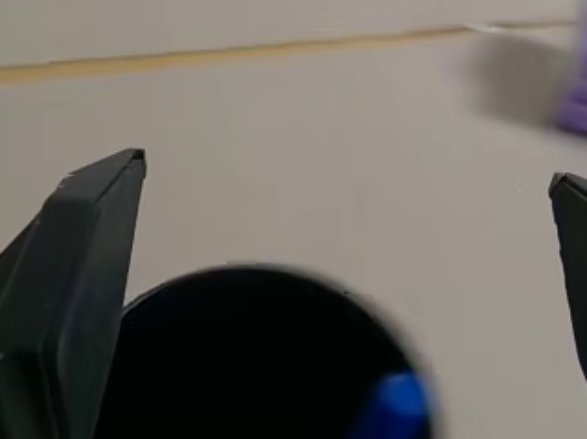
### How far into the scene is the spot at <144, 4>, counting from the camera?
Around 0.481 meters.

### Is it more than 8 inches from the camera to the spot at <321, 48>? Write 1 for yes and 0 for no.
1

